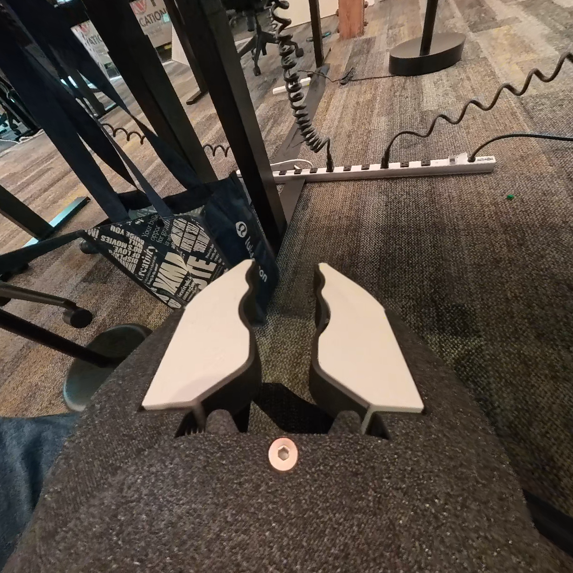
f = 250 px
Need depth of the spot at pixel 292,331 from the camera. Answer in centimeters. Roughly is fine.
=> 61 cm
depth from camera for the spot at pixel 230,49
Answer in centimeters. Roughly is fine.
=> 46 cm
What's the camera's distance to the spot at pixel 65,198 in centimeters? Roughly is fine.
=> 148 cm
For this image, is the spot at pixel 288,343 less than 40 cm away from the camera?
=> no
Determine whether the spot at pixel 145,176 or the spot at pixel 570,252 is closer to the camera.
=> the spot at pixel 570,252
Guess how far the spot at pixel 225,172 is from the lens. Answer in centimeters. Roughly is fine.
=> 118 cm
